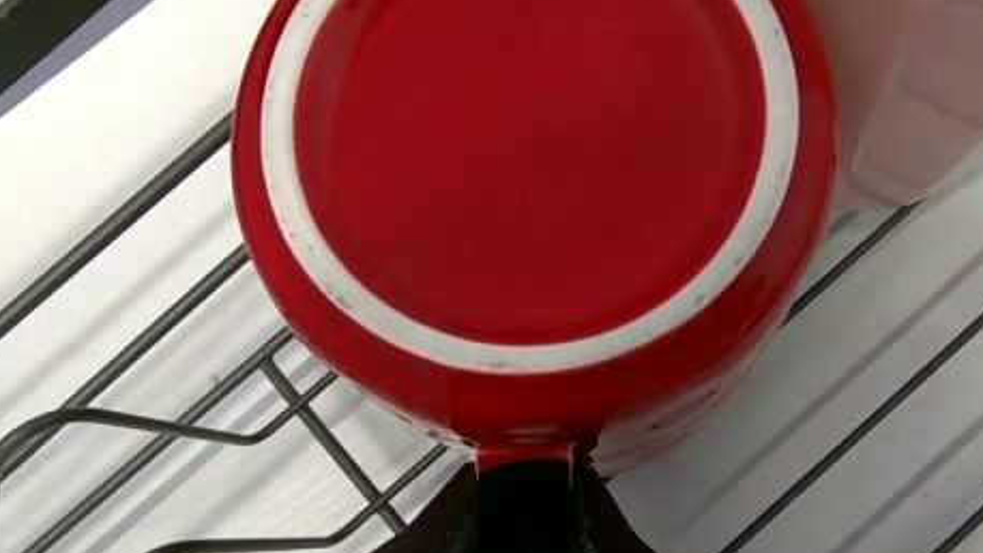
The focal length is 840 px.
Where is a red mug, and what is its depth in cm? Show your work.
Location: (535, 121)
Edges: (232, 154), (835, 154)
Apparent span = 835 - 232 = 603 px
True span ≈ 7.8 cm
Distance from the camera = focal length × true span / apparent span = 840 × 7.8 / 603 = 10.9 cm
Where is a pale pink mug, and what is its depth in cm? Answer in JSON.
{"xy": [954, 13], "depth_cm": 12.0}
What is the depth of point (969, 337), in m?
0.203
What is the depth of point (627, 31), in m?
0.108
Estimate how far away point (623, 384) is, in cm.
10.3
